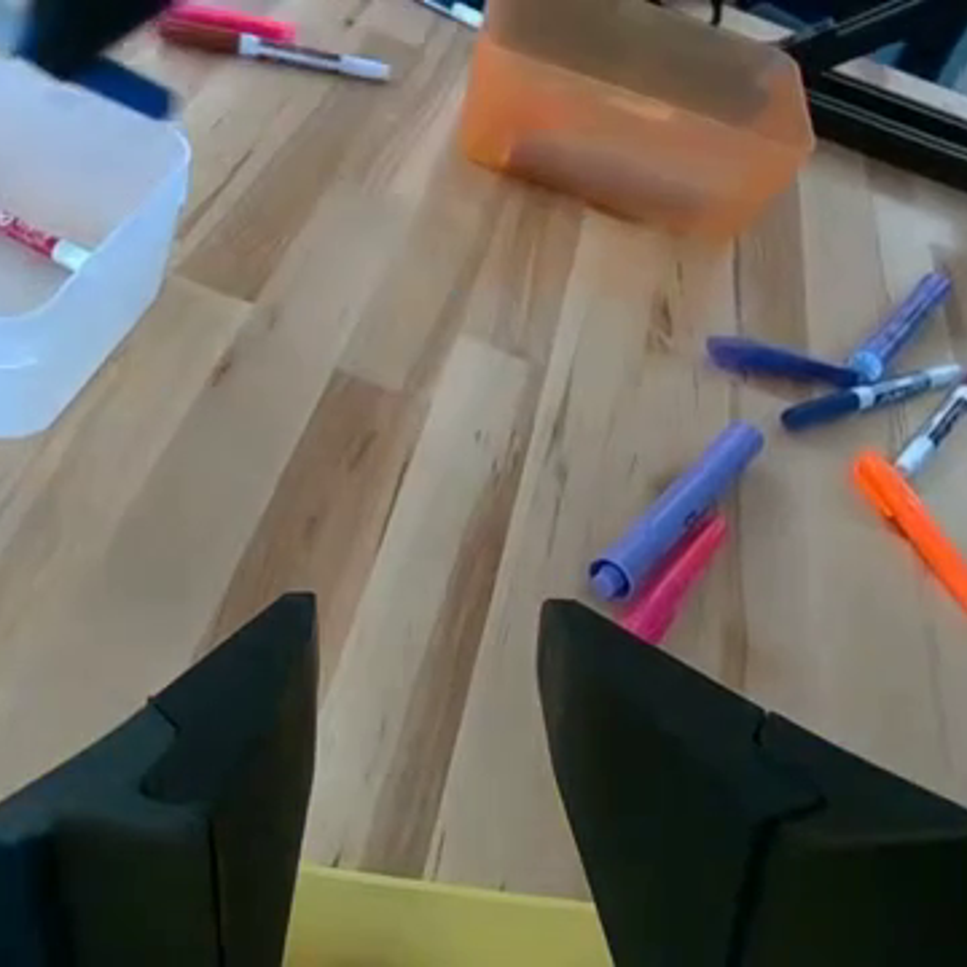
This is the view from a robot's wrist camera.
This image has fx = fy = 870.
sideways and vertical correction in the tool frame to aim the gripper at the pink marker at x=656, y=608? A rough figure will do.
right 10 cm, down 9 cm
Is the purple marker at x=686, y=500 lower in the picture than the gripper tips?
no
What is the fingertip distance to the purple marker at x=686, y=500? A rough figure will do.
approx 27 cm
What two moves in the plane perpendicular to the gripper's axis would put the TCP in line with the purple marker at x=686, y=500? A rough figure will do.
right 12 cm, down 7 cm
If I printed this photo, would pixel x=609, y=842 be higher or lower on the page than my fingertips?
lower
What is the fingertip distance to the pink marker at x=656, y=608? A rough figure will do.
approx 23 cm
